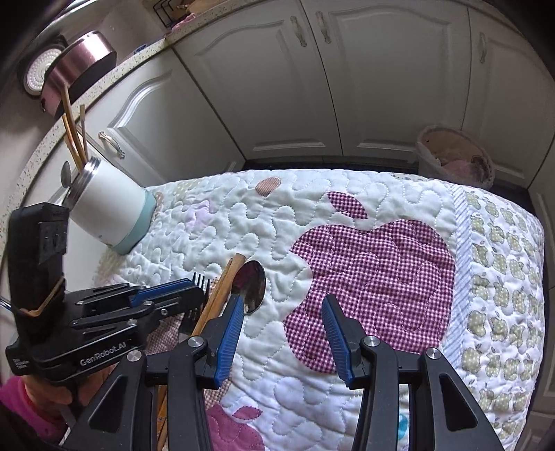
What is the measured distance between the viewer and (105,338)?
0.256 ft

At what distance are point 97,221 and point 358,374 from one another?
301 millimetres

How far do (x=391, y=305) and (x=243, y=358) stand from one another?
0.367 feet

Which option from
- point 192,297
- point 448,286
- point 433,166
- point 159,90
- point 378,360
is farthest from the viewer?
point 159,90

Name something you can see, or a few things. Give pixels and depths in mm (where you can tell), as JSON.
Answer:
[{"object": "white utensil cup", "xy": [111, 212], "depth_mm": 206}, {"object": "basket", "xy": [454, 156]}, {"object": "tines", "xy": [201, 279], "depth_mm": 183}, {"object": "spoon", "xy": [250, 284], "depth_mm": 162}, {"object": "pot", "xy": [80, 62]}]

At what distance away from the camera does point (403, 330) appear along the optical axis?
11.5 cm

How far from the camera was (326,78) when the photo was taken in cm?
49.4

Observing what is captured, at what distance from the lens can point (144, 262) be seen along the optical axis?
0.740ft

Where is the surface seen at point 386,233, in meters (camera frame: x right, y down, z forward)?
(0.080, -0.010, 0.145)

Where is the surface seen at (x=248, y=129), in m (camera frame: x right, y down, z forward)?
(-0.125, -0.479, 0.782)

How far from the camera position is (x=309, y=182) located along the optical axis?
185 millimetres

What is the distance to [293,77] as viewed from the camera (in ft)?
1.687

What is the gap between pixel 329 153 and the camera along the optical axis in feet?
2.621

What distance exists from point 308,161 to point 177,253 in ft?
2.621

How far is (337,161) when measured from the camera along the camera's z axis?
82.1cm

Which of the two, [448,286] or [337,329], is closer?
[337,329]

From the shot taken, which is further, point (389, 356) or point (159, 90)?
point (159, 90)

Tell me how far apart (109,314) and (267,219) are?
0.148 m
